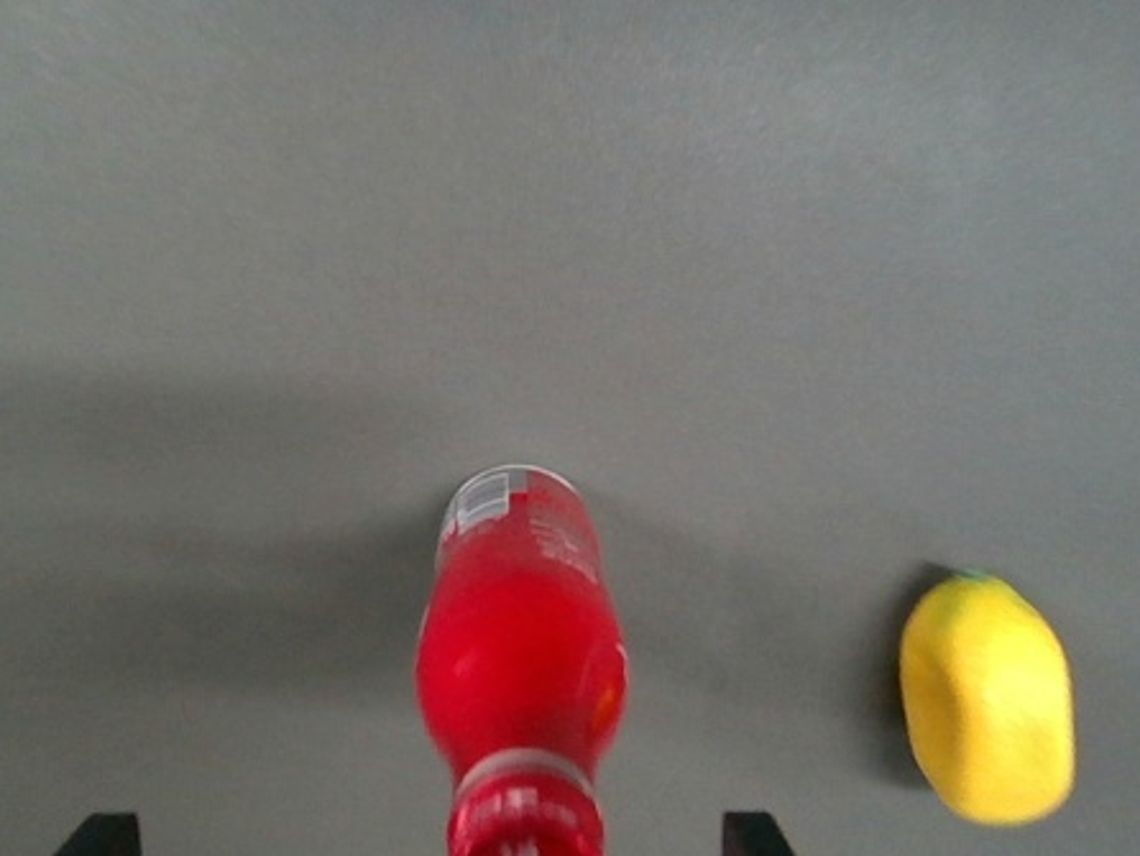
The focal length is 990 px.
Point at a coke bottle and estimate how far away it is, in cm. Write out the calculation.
Pixel: (525, 665)
Endpoints: (420, 706), (622, 706)
Apparent size = 622 − 420 = 202 px
Physical size ≈ 4.4 cm
Distance from the camera = focal length × physical size ÷ apparent size = 990 × 4.4 ÷ 202 = 21.6 cm
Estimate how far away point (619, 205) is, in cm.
30.8
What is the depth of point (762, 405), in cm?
32.4
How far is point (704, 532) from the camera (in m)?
0.336
